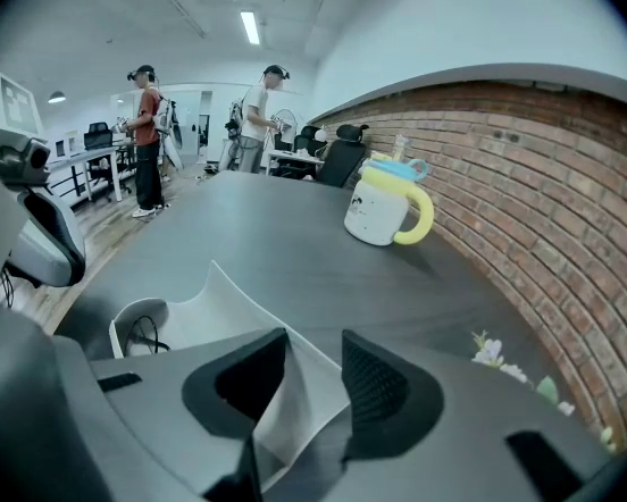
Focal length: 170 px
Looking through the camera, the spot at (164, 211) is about 26.4 cm away.
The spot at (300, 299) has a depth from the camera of 18.6 cm.
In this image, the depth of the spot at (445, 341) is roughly 17.1 cm.
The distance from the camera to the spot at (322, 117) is 247.9 cm.
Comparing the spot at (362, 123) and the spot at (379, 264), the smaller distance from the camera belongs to the spot at (379, 264).
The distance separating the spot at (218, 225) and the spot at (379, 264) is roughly 28.5 cm.
